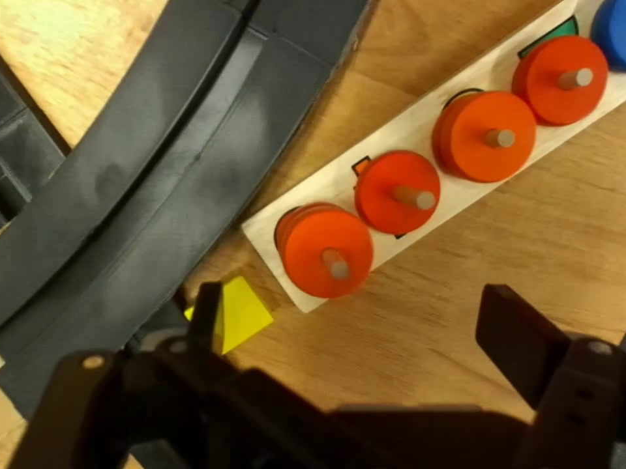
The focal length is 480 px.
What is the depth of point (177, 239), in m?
0.183
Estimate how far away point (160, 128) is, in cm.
17.8
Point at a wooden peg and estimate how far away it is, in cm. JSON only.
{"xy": [576, 79], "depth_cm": 19.2}
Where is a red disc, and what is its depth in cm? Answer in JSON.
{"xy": [402, 168], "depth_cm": 20.6}
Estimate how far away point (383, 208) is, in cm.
20.9
